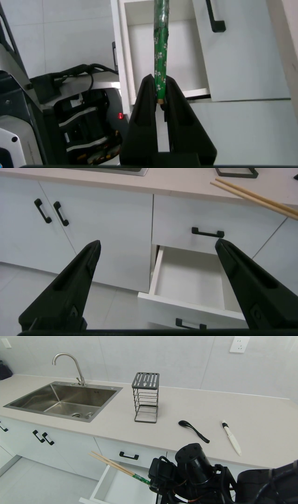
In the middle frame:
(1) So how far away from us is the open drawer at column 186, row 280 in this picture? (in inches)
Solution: around 27.7 inches
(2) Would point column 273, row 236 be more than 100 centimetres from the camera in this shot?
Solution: no
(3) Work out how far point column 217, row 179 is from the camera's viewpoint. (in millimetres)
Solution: around 463 millimetres
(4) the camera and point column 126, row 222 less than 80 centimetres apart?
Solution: yes
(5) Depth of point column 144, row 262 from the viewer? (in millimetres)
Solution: around 698 millimetres
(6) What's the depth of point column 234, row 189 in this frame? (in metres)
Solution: around 0.429 metres
